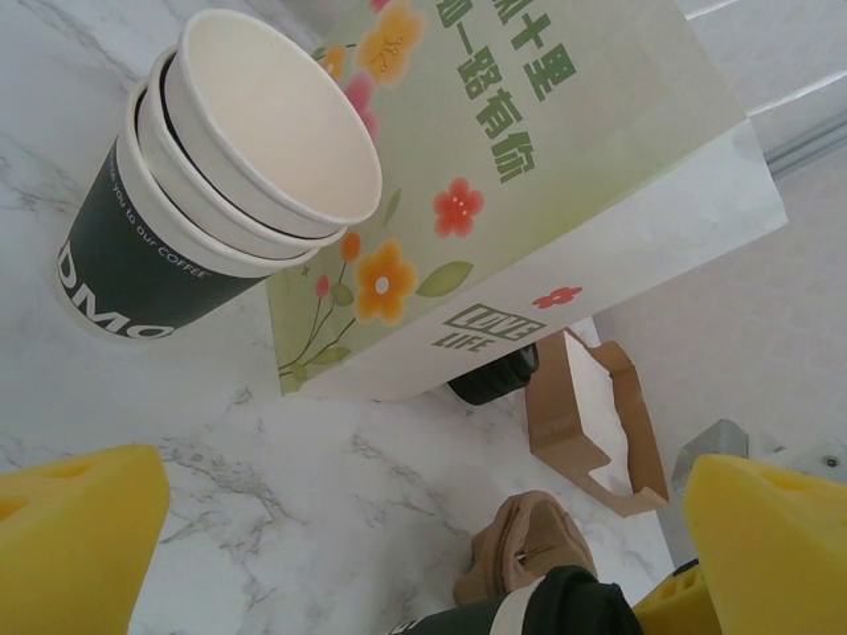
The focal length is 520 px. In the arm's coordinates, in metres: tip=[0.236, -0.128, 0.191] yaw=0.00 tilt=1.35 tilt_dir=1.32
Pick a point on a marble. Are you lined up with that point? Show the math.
Marble: at (324, 516)
Spot straight below the gripper: (50, 610)
Error right in the image ≈ 0.117 m
Error up in the image ≈ 0.067 m
Image right, in the arm's axes = (cos(yaw), sin(yaw)) = (cos(0.00), sin(0.00)) = (1.000, 0.000)
Image up, in the arm's axes = (-sin(yaw), cos(yaw)) = (0.000, 1.000)
Move = error right × image right + error up × image up = 0.117 × (1.000, 0.000) + 0.067 × (0.000, 1.000) = (0.117, 0.067) m
Goal = tip + move = (0.236, -0.128) + (0.117, 0.067) = (0.353, -0.061) m
Distance to move = √(0.117² + 0.067²) = 0.135 m
Lined up (within 0.02 m)? 0.135 ≥ 0.02, so no
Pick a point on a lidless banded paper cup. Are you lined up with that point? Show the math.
Lidless banded paper cup: at (139, 271)
Spot straight below the gripper: (50, 610)
Error right in the image ≈ -0.040 m, ignoring height (the point only appears right of the landing spot because of the viewpoint)
Error up in the image ≈ 0.101 m
Image right, in the arm's axes = (cos(yaw), sin(yaw)) = (cos(0.00), sin(0.00)) = (1.000, 0.000)
Image up, in the arm's axes = (-sin(yaw), cos(yaw)) = (0.000, 1.000)
Move = error right × image right + error up × image up = -0.040 × (1.000, 0.000) + 0.101 × (0.000, 1.000) = (-0.040, 0.101) m
Goal = tip + move = (0.236, -0.128) + (-0.040, 0.101) = (0.196, -0.027) m
Distance to move = √((-0.040)² + 0.101²) = 0.109 m
Lined up (within 0.02 m)? 0.109 ≥ 0.02, so no
